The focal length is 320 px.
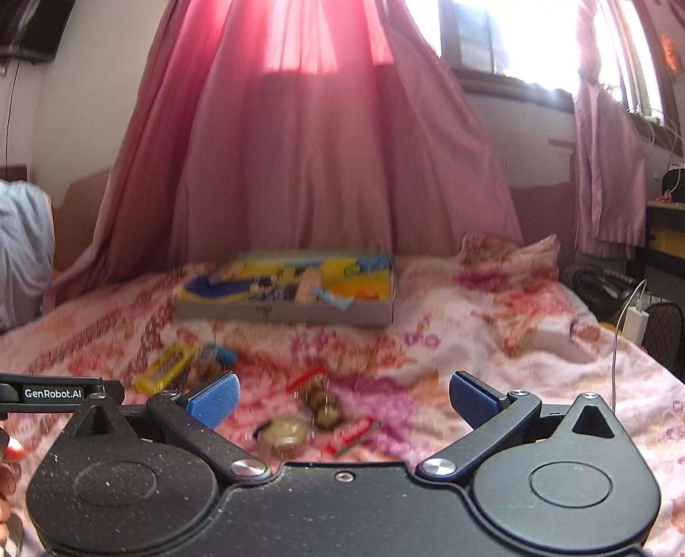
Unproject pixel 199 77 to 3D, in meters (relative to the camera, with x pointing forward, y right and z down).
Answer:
(0.686, -0.378, -0.541)

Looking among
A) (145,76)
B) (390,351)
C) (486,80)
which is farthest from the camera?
(486,80)

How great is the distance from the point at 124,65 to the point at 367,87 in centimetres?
95.4

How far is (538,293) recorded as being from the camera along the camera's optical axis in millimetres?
507

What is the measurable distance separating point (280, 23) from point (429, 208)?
0.711 m

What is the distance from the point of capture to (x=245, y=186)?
0.831 m

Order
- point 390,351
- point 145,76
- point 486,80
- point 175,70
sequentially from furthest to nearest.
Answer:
1. point 486,80
2. point 175,70
3. point 145,76
4. point 390,351

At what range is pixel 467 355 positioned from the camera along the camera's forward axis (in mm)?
390

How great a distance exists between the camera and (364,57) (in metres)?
0.664

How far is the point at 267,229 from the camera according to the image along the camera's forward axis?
0.864 metres

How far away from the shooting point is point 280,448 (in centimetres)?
28.3

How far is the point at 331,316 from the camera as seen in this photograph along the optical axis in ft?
1.481

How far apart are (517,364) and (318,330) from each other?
28.1 centimetres

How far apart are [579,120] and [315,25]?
0.749 m

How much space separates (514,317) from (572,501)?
48.5cm

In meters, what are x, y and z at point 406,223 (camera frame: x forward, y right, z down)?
(0.809, 0.163, -0.142)

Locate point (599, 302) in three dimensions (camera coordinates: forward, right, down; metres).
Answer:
(0.533, 0.549, 0.042)

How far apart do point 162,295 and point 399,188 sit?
0.598m

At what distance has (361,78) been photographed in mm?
676

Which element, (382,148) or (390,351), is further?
(382,148)

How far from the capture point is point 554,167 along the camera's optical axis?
2.374 feet
